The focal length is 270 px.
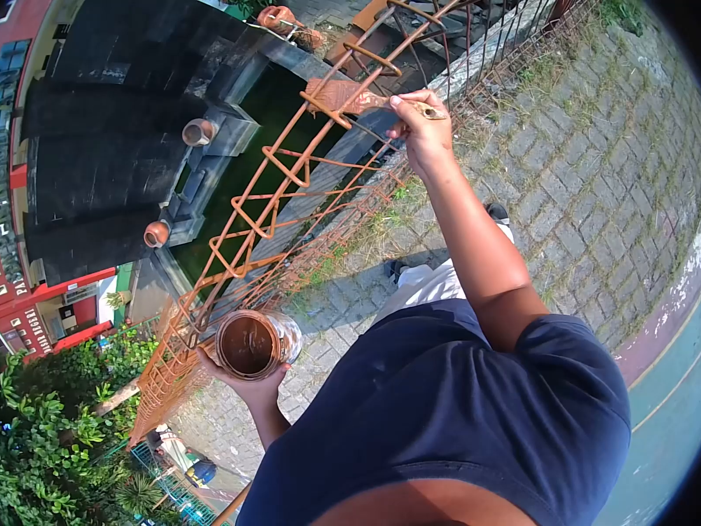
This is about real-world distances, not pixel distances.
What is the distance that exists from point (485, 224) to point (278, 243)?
5.853 feet

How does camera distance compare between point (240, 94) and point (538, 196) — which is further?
point (240, 94)

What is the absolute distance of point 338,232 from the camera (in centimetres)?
133.3

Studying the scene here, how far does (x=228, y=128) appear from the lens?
179.5 cm

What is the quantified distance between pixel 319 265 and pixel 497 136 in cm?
113.0

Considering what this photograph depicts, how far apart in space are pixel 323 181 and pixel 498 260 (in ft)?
4.970

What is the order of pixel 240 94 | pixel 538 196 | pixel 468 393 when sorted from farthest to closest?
pixel 240 94, pixel 538 196, pixel 468 393

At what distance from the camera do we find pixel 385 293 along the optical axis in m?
1.396

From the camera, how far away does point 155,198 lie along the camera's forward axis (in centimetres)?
213.3

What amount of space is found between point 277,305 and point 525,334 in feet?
4.785

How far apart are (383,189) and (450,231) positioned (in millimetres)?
912

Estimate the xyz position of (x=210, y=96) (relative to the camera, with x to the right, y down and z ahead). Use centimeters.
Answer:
(-116.7, -144.9, 176.6)

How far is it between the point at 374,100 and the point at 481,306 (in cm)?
31.5

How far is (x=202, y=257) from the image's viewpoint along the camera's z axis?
9.989 ft

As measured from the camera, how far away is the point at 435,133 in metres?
0.300

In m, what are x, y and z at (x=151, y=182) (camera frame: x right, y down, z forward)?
(-1.879, -0.793, 1.984)

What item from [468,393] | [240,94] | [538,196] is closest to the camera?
[468,393]

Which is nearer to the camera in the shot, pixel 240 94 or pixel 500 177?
pixel 500 177

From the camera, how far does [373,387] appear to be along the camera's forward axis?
10.99 inches

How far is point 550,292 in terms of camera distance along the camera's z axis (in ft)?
3.368

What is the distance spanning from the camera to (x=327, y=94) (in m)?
0.319

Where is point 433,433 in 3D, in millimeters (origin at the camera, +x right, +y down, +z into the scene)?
(66, 128, 169)
